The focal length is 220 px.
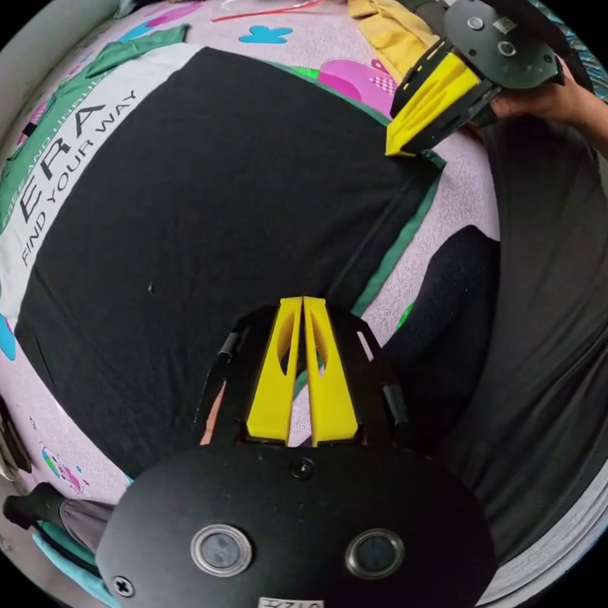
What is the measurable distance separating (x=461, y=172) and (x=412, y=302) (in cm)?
21.0

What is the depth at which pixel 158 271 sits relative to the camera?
0.644ft

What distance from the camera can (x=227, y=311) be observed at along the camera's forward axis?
20.5 cm

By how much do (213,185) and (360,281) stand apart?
182 mm

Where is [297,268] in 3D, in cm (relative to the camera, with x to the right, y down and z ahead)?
(-0.6, -3.4, 20.8)

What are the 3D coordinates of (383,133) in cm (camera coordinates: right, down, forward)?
(9.7, -20.5, 20.6)

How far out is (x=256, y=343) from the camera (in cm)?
9.1

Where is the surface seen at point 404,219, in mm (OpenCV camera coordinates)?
(110, -92, 215)

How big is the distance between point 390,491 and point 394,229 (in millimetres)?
228

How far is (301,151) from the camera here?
20.0 centimetres

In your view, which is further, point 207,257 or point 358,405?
point 207,257

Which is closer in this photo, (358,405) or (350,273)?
(358,405)

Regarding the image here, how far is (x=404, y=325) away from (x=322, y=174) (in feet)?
0.58

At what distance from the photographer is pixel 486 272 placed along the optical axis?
0.20 metres

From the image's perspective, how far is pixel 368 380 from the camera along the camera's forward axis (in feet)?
0.25

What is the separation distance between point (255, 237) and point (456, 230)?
0.791 ft

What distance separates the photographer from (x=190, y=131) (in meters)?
0.19

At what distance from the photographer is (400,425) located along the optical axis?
0.06 meters

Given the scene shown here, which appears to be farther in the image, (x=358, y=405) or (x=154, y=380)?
(x=154, y=380)

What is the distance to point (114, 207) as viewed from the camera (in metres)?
0.19
